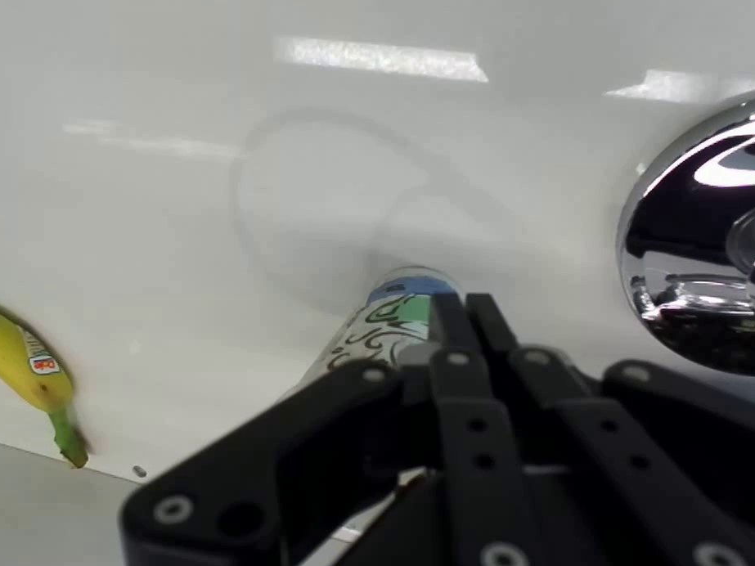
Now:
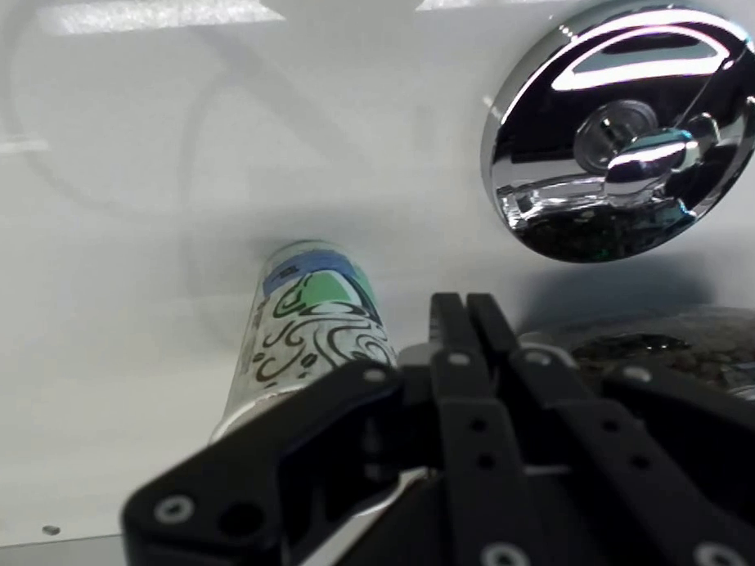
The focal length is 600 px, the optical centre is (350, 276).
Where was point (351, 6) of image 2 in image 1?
[516, 50]
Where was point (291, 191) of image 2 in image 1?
[420, 214]
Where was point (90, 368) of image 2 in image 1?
[208, 332]
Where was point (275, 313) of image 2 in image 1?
[367, 319]
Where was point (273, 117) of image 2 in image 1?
[419, 140]
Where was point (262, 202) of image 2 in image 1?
[390, 218]
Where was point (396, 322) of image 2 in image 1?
hidden
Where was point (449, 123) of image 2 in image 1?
[592, 183]
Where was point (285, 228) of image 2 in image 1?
[406, 248]
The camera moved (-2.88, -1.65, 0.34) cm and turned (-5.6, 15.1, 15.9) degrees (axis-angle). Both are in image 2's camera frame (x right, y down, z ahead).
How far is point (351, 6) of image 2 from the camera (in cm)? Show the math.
In image 1: (516, 50)
Lens distortion: small
Without the rotation = (516, 50) rotated by (5.6, -15.1, -15.9) degrees = (282, -29)
Disparity in x = 282 - 351 = -69 px
Pixels from centre = 282 - 350 = -68 px
Depth = (focal length * move right - pixels from centre * move ahead) / disparity = (600 * (-2.88) - (-68) * 0.34) / (-69) = (-1728 - (-23.12)) / (-69) = -1704.88 / (-69) = 24.7 cm
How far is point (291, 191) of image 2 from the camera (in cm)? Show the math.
In image 1: (420, 214)
Lens distortion: small
Without the rotation = (420, 214) rotated by (5.6, -15.1, -15.9) degrees = (234, 159)
Disparity in x = 234 - 291 = -57 px
Pixels from centre = 234 - 350 = -116 px
Depth = (focal length * move right - pixels from centre * move ahead) / disparity = (600 * (-2.88) - (-116) * 0.34) / (-57) = (-1728 - (-39.44)) / (-57) = -1688.56 / (-57) = 29.6 cm
